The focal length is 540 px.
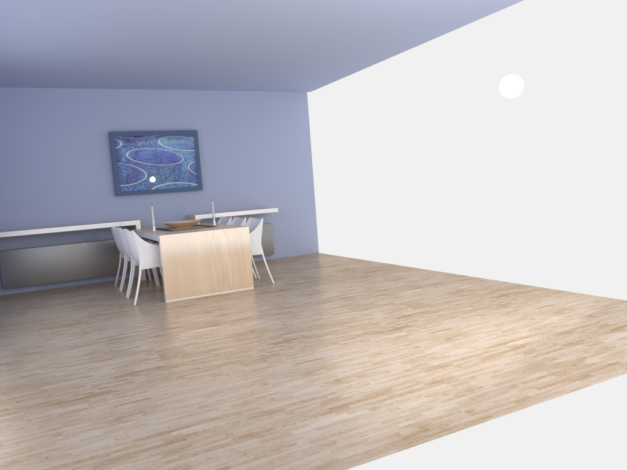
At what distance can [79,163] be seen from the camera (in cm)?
750

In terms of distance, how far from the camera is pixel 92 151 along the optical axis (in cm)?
756

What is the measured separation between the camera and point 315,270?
7309mm

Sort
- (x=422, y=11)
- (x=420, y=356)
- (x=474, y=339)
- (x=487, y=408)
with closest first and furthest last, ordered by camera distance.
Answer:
(x=487, y=408)
(x=420, y=356)
(x=474, y=339)
(x=422, y=11)

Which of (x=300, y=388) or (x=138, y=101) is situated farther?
(x=138, y=101)

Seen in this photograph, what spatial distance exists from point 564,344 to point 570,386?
73cm

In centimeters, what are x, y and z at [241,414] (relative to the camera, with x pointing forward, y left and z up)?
(270, 36, -89)

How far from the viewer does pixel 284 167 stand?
29.2 ft

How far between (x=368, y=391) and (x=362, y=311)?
1857 millimetres

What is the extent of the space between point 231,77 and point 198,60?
1.06 m

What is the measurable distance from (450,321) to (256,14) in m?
3.18

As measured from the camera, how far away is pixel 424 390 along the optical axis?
2840mm

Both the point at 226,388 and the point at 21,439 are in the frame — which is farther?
the point at 226,388

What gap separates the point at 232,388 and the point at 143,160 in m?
5.50

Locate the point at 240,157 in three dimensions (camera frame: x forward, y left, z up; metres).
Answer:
(8.55, 1.14, 1.22)

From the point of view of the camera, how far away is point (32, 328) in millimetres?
5015

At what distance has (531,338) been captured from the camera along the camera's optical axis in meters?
3.60

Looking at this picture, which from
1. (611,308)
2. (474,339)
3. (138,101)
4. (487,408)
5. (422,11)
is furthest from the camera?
(138,101)

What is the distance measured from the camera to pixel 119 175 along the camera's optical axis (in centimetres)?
767

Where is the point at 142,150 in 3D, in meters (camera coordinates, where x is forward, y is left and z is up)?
(7.81, 2.45, 1.22)

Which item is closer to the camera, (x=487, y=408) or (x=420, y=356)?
(x=487, y=408)

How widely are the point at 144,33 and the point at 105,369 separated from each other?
10.8ft

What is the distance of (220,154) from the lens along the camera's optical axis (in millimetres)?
8395
